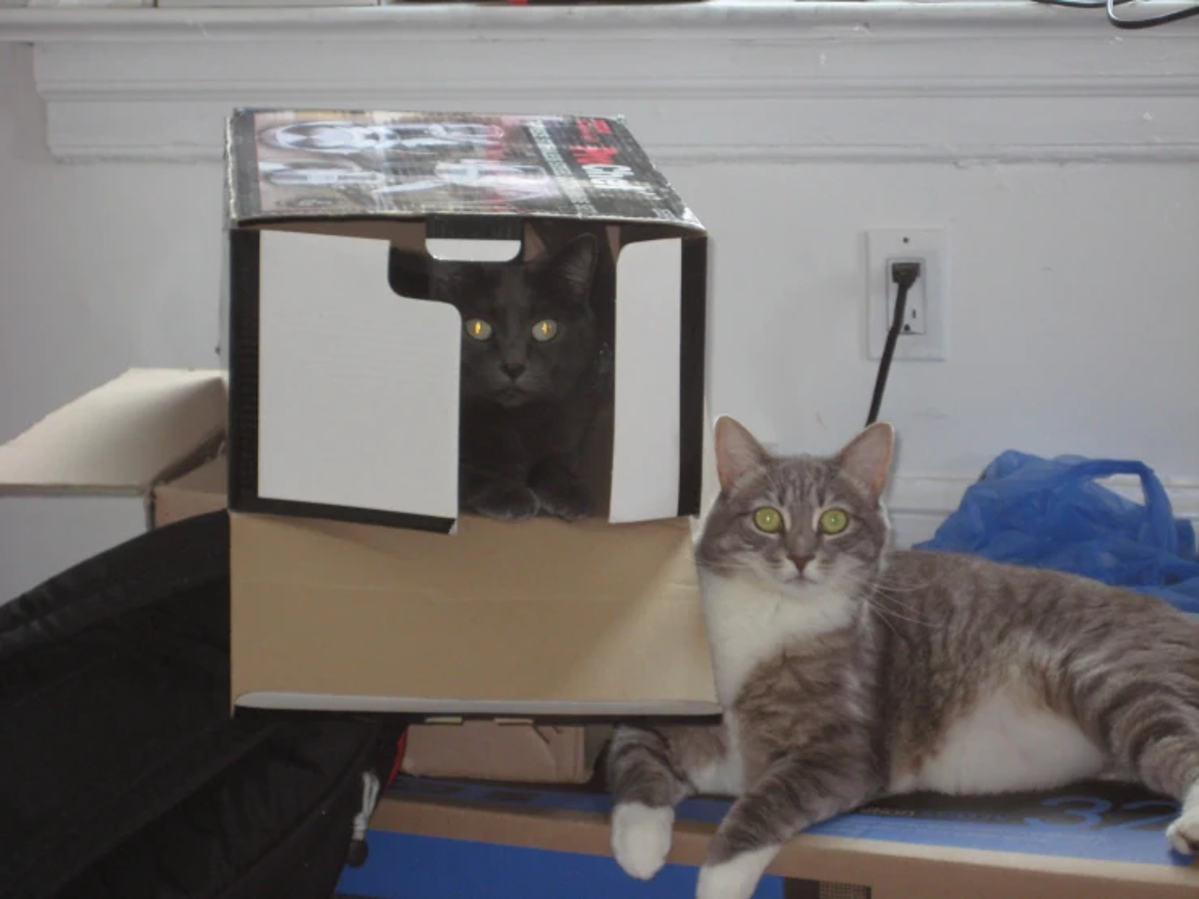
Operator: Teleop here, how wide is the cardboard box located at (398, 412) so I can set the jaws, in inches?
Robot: 11.3
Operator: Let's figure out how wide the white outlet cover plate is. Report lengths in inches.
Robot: 2.8
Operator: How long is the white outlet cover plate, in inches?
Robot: 4.6
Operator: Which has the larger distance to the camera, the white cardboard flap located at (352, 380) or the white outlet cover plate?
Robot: white outlet cover plate
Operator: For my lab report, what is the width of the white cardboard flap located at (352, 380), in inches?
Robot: 5.0
